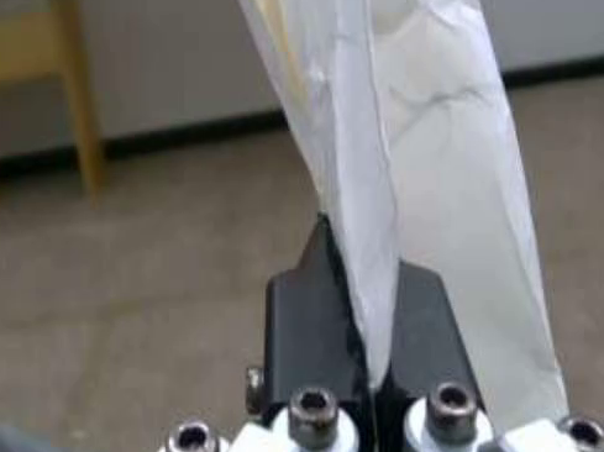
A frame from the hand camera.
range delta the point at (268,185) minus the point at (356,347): 1.38m
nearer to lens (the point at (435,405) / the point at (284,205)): the point at (435,405)
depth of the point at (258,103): 1.77m
